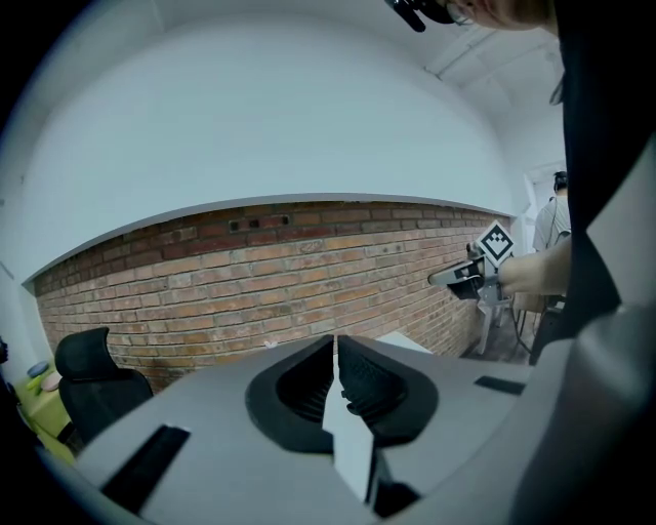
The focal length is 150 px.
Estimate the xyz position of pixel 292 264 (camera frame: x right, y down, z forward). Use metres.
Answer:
(-0.152, 0.009, 0.609)

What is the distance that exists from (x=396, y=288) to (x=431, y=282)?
1.600 ft

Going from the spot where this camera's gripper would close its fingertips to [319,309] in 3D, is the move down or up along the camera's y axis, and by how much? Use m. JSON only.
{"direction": "down", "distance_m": 0.152}

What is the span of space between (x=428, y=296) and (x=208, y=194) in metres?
1.186

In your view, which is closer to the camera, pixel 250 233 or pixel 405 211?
pixel 250 233

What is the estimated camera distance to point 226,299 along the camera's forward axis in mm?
531

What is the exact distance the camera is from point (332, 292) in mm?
667

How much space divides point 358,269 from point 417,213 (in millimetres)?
500

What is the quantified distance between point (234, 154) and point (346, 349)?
584 millimetres

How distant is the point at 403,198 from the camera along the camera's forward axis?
63.0 centimetres

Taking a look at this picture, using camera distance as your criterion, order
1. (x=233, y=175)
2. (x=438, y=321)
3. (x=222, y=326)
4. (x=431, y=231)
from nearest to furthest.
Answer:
(x=233, y=175) < (x=222, y=326) < (x=431, y=231) < (x=438, y=321)

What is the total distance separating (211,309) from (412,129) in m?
1.268

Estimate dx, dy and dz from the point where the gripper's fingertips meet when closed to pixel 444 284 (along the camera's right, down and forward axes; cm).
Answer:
(24.1, -0.3, 18.2)

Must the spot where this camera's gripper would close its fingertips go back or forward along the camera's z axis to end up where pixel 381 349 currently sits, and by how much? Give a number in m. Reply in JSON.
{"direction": "back", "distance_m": 0.028}

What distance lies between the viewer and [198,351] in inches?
19.26

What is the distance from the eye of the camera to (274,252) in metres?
0.584

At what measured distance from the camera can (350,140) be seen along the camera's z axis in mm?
503

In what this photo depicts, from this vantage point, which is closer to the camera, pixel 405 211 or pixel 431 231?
pixel 405 211

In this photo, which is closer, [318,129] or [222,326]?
[318,129]

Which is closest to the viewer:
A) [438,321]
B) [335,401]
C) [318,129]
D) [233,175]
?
[233,175]

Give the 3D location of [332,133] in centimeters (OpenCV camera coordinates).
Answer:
(0.8, -47.7, 47.9)

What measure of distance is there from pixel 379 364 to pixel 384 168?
26.91 inches

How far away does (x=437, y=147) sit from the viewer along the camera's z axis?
2.215 ft

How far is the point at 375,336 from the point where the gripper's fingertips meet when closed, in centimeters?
76.6

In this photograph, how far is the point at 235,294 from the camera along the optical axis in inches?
21.36

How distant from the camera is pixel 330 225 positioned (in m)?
0.649

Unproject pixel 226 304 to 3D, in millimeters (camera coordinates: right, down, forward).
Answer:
(-412, 167, 531)
